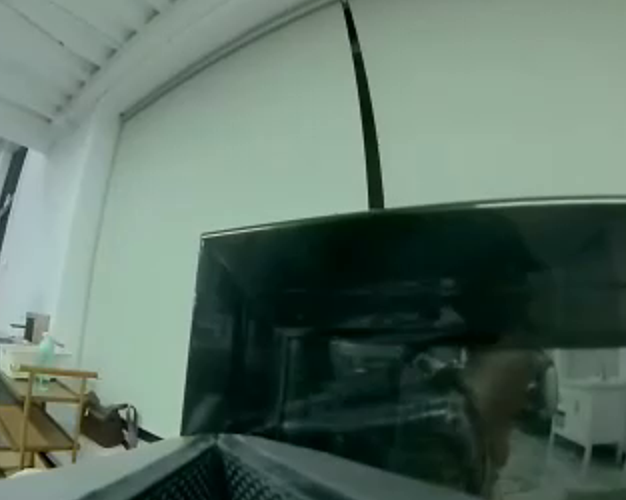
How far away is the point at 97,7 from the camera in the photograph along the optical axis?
130.3 centimetres

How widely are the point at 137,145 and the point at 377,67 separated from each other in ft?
4.924

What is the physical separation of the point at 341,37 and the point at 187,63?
96.7 cm

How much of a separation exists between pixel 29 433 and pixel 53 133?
2660mm

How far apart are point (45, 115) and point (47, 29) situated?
3.254ft

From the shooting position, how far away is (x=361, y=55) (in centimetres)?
119.1

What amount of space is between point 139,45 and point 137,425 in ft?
7.248

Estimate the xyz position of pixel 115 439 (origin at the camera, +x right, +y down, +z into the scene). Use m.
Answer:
(-0.881, 0.899, 1.048)

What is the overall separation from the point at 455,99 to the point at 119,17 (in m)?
1.974

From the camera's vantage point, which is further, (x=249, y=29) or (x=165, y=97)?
(x=165, y=97)

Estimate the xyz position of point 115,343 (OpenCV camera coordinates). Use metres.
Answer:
(-1.033, 0.497, 1.324)

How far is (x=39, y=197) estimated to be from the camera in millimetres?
1950

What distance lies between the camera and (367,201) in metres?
1.010

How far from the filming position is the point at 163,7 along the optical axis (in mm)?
1456

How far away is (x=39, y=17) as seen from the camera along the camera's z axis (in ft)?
3.887

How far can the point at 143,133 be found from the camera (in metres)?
1.717

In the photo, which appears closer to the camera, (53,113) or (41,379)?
(41,379)

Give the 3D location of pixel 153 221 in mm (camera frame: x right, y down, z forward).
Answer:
(-825, -167, 1431)

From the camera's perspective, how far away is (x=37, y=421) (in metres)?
0.926

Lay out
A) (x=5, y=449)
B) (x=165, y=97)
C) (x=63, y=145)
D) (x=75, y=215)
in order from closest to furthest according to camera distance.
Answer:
(x=5, y=449) < (x=75, y=215) < (x=165, y=97) < (x=63, y=145)

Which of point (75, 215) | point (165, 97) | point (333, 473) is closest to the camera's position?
point (333, 473)

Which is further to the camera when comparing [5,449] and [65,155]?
[65,155]

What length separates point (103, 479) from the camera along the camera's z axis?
0.055 m
